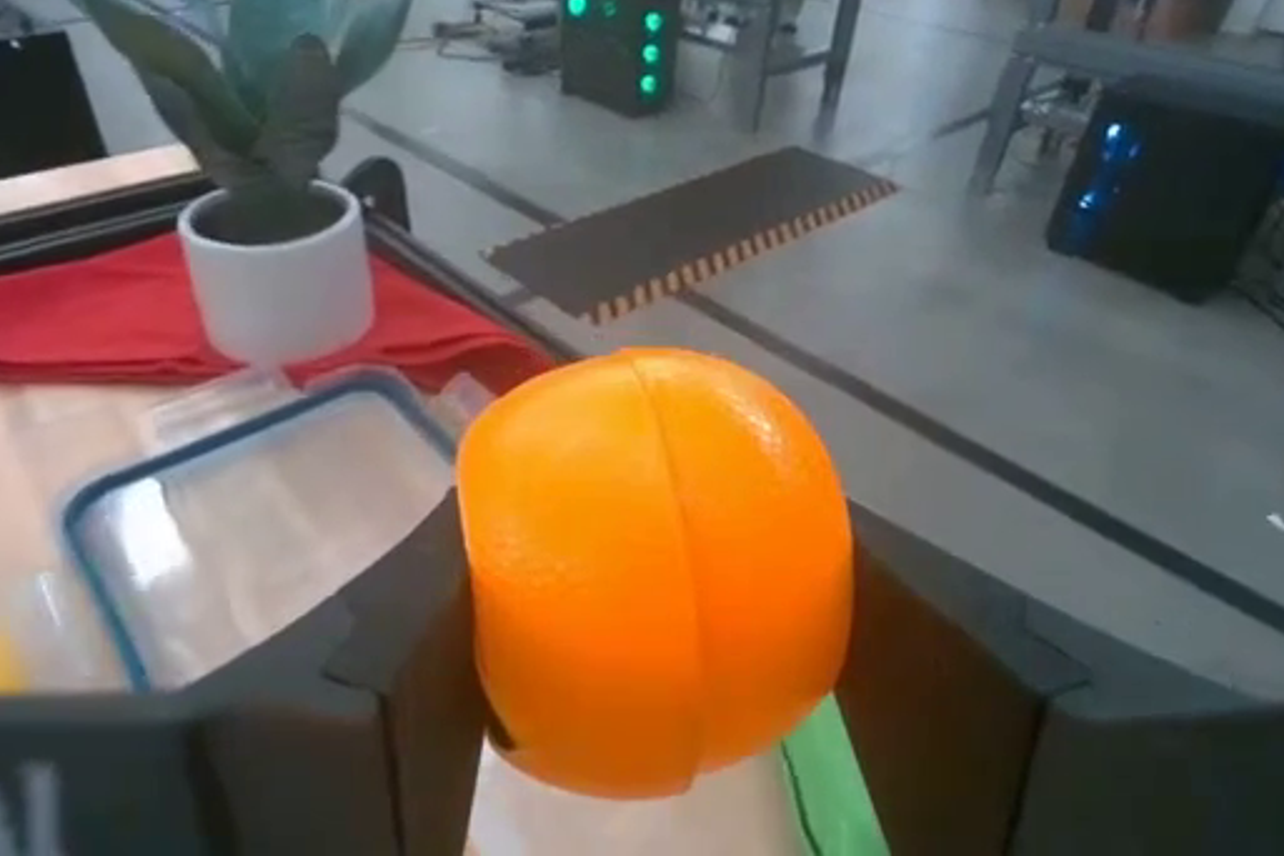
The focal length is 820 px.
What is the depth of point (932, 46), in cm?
391.1
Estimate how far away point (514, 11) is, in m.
3.612
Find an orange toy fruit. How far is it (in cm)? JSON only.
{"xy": [654, 504], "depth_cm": 8.3}
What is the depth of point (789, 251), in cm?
239.9
